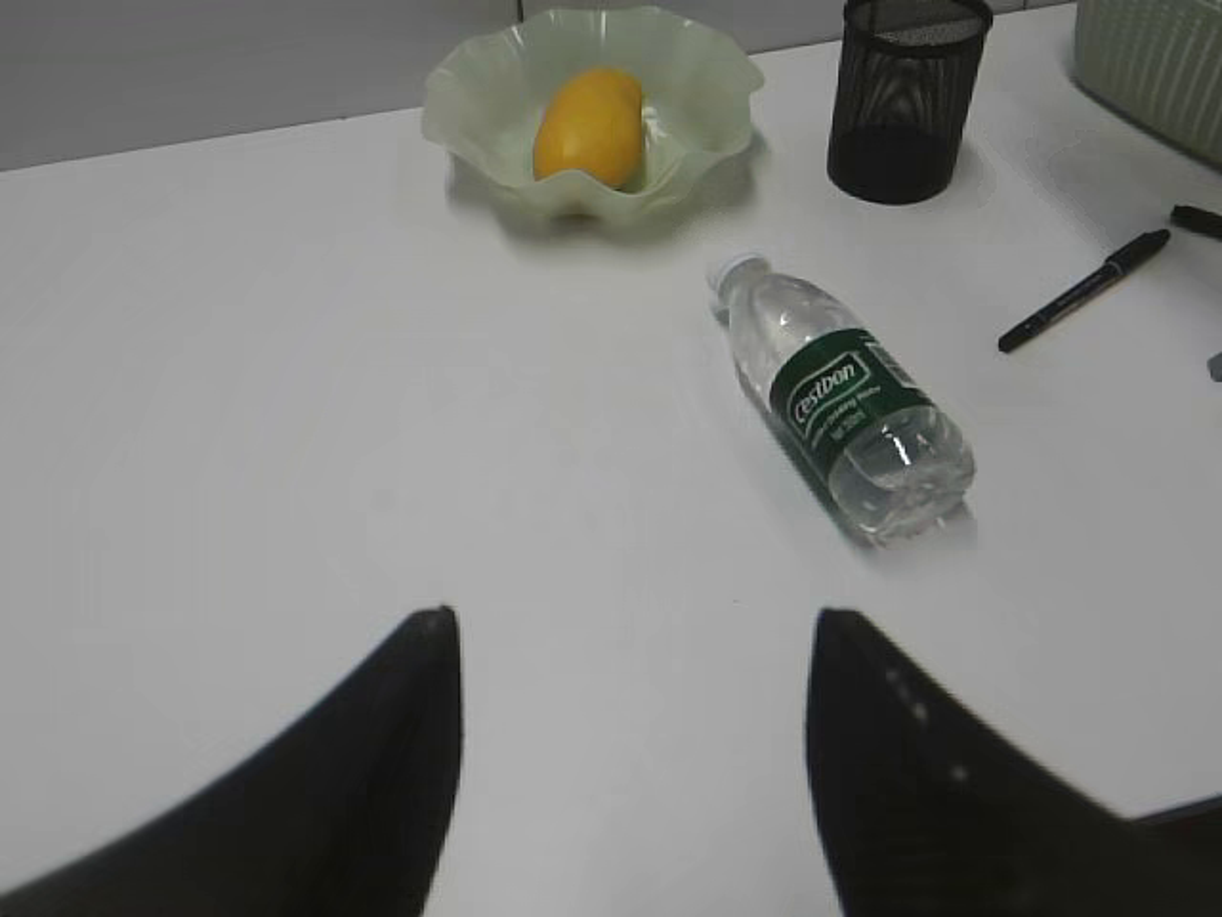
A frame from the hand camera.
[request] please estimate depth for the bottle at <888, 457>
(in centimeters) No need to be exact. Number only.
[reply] 39
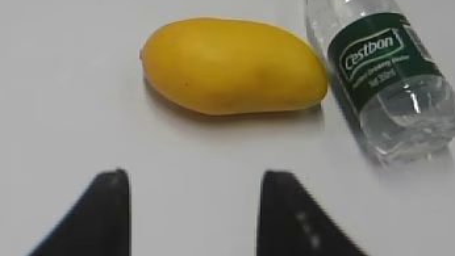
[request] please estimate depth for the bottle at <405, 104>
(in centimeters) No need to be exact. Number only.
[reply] 39
